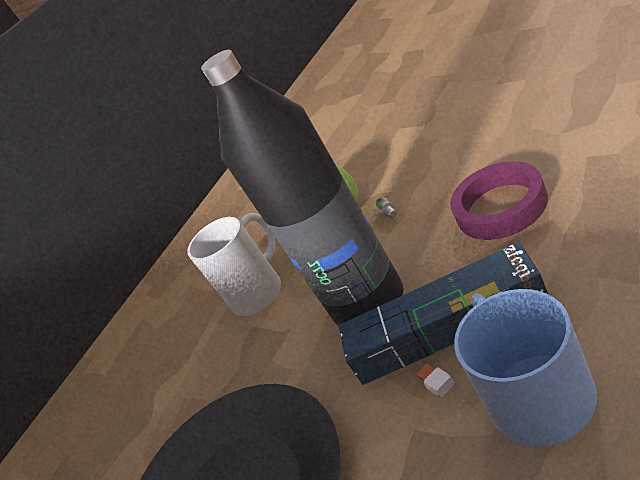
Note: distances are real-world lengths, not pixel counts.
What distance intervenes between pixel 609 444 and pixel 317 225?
30.2cm

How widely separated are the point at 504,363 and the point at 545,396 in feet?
0.314

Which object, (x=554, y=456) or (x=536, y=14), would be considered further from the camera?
(x=536, y=14)

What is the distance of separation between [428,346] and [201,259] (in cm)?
28.4

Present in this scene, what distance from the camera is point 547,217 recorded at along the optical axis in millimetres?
705

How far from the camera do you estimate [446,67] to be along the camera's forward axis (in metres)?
1.051

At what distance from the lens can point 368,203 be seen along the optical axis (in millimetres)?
878

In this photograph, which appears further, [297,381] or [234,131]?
[297,381]

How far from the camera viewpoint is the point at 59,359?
102.6 cm

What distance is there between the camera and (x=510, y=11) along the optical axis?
108.9cm

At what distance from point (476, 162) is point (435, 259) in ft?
0.542

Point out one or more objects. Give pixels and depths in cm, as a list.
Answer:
- mug [237, 263]: 77.8 cm

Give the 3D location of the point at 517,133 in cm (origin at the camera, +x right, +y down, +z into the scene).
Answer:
(24.6, -13.3, 83.8)

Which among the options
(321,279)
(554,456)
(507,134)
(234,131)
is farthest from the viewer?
(507,134)

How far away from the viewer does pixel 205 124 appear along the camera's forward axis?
1.267 m

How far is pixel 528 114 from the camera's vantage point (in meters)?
0.856

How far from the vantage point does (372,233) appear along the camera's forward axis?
26.94 inches

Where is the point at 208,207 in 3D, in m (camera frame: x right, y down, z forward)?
(-0.179, -0.052, 1.081)
